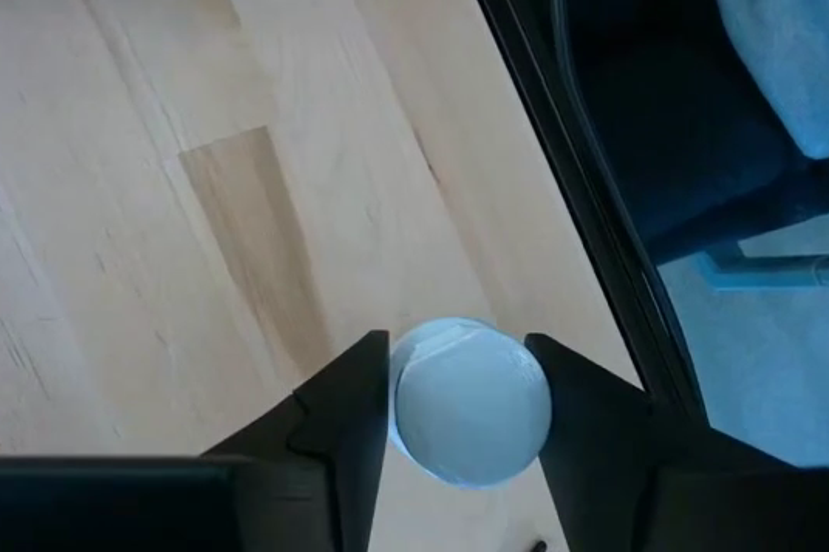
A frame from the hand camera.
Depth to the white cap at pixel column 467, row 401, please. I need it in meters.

0.086

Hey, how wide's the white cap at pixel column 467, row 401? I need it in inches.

1.1

